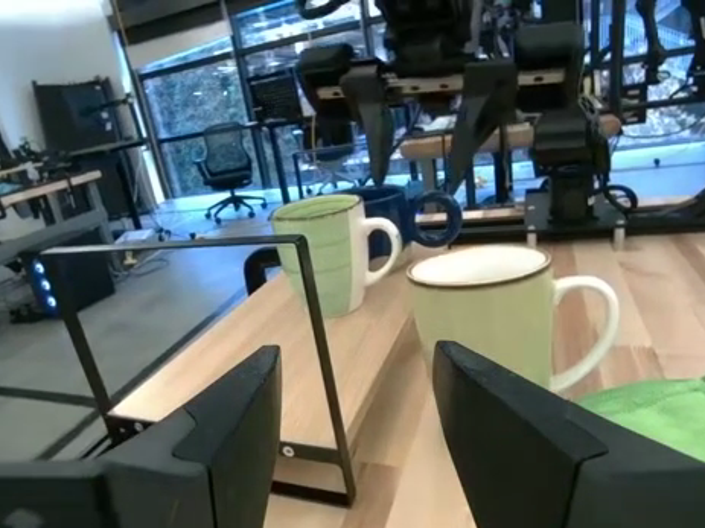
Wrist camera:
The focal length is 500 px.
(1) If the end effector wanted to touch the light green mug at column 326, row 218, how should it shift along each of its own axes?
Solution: 0.4 cm right, 4.3 cm down and 33.2 cm forward
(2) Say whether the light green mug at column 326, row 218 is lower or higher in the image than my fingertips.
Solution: higher
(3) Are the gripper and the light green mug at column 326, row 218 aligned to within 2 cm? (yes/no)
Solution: no
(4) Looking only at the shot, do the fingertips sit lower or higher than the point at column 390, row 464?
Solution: higher
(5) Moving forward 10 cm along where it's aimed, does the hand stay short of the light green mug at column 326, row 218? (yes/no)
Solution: yes
